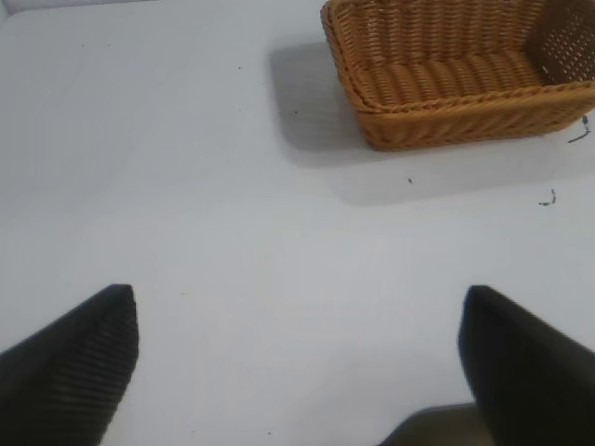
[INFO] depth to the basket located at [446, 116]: 0.380 m
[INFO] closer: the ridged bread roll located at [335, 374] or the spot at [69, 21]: ridged bread roll not found
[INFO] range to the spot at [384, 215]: 0.405 m
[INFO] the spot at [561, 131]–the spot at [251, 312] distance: 0.339 m
